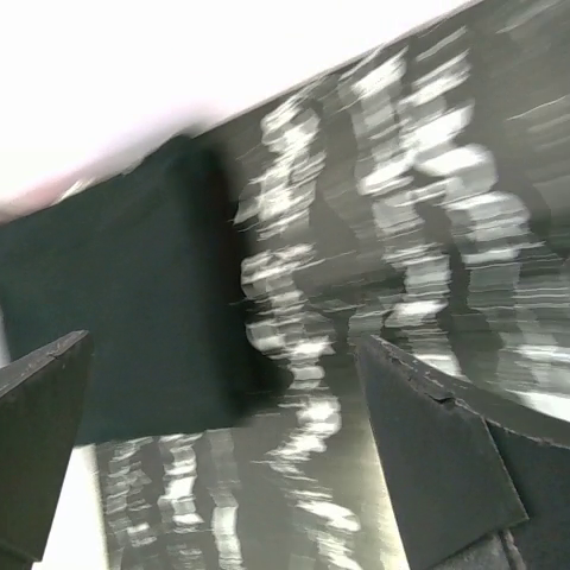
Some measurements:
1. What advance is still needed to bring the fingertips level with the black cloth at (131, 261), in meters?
0.196
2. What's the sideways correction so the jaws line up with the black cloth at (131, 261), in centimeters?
8.5 left
